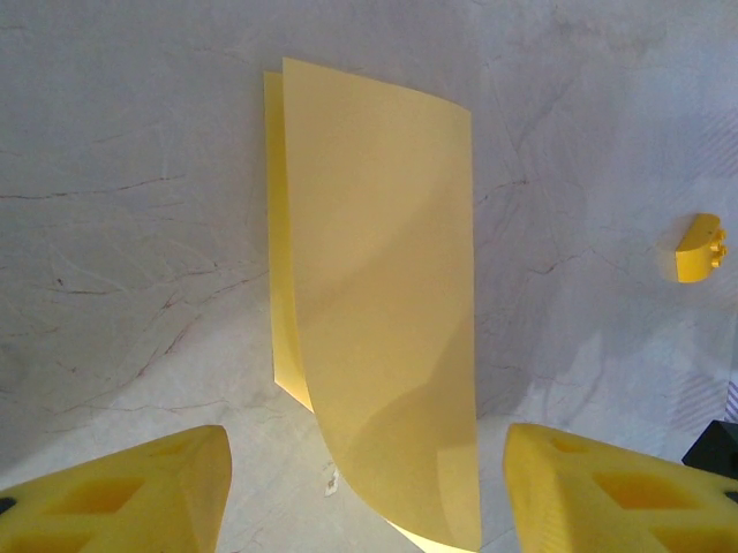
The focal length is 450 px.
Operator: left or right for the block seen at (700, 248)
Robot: right
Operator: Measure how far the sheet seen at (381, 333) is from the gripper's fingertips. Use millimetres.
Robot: 68
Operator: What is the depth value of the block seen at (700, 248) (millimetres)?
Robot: 362
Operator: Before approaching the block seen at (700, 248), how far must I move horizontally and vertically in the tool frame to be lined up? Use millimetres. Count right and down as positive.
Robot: 273, 65
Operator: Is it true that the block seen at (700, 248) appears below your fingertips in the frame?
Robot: no
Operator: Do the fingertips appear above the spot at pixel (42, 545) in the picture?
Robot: yes
